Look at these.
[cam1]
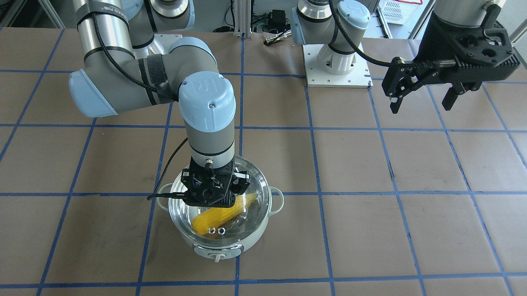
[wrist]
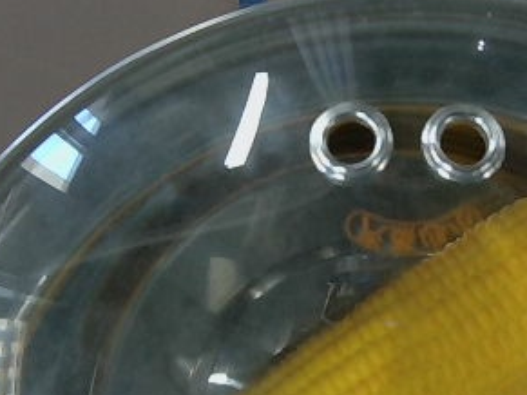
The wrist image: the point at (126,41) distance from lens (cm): 32.5
